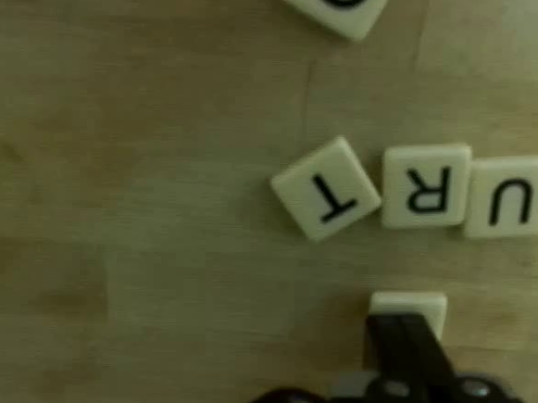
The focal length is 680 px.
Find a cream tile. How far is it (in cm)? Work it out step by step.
Pixel: (419, 301)
Edge pixels: (370, 303), (447, 318)
Apparent span = √((447 - 370)² + (318 - 303)²) = 78 px
Real span ≈ 2.1 cm
Depth = focal length × real span / apparent span = 680 × 2.1 / 78 = 18.3 cm
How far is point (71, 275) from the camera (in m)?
0.165
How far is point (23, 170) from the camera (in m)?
0.149
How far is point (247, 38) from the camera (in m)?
0.135
